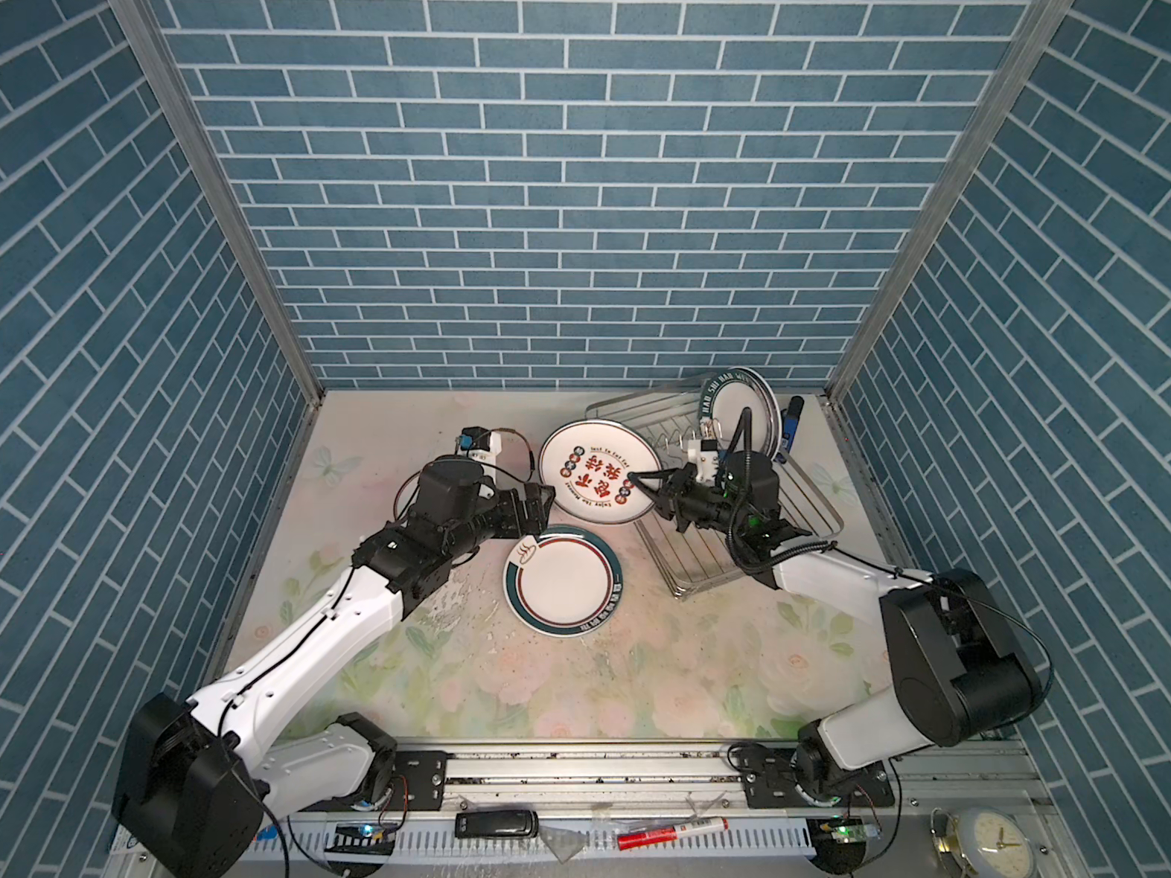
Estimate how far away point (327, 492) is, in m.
1.074
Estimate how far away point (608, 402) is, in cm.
106.9
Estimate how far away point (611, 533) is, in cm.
100.5
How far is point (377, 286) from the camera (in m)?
1.063
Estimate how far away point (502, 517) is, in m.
0.698
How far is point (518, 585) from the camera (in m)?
0.922
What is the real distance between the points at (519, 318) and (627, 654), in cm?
66.9
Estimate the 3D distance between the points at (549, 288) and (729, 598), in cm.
65.4
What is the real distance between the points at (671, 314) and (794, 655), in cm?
66.0
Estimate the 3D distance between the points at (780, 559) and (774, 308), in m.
0.648
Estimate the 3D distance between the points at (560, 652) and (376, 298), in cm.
74.5
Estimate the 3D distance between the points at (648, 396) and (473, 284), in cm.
40.6
